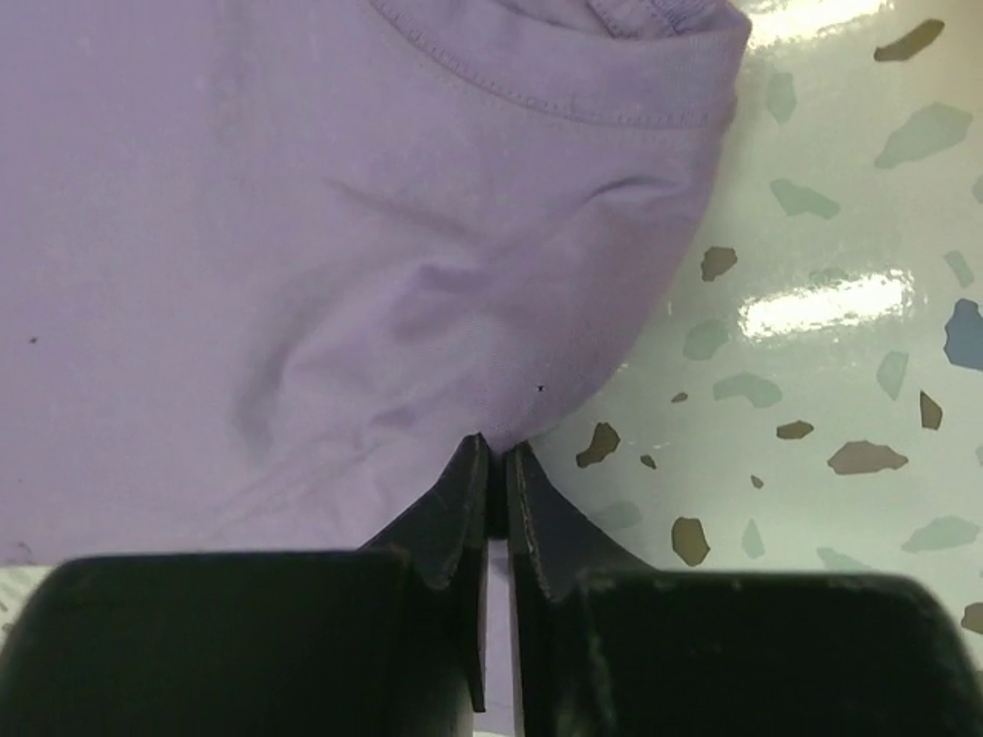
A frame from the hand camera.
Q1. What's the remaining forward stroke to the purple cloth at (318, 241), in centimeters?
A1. 7.1 cm from the fingertips.

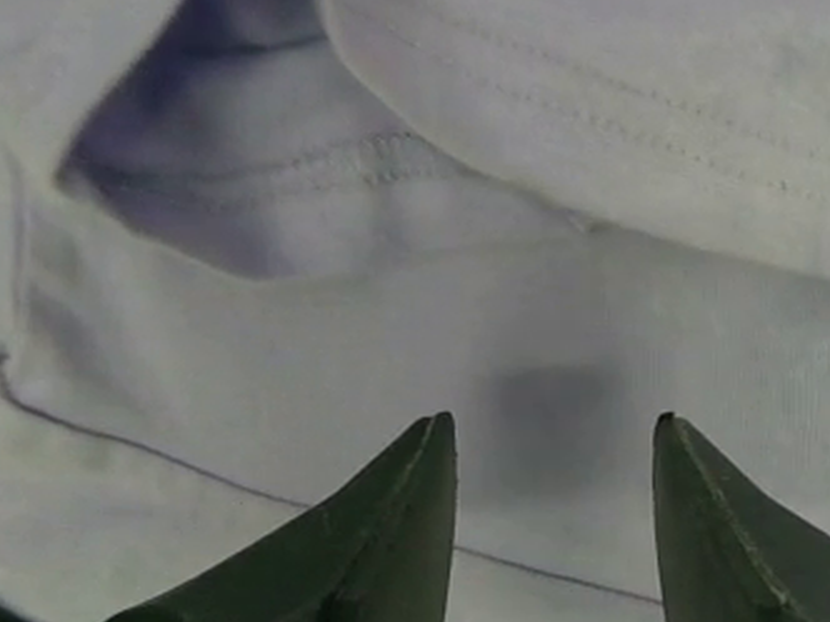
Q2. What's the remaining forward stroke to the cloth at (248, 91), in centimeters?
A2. 4.3 cm from the fingertips.

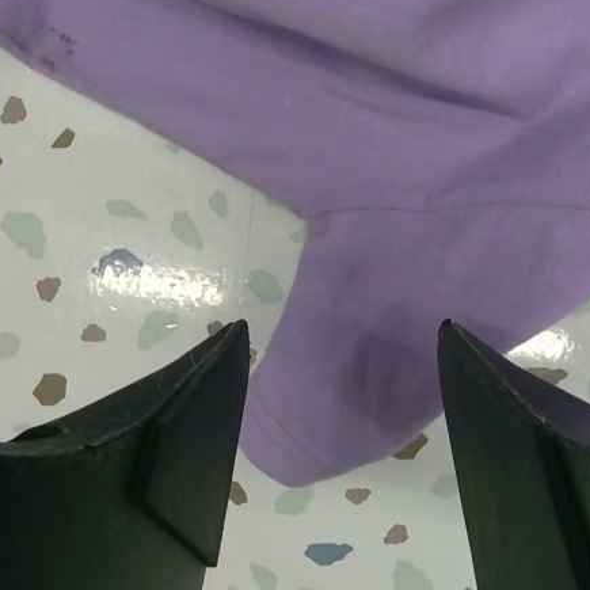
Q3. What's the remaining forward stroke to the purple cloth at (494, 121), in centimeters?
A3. 7.9 cm from the fingertips.

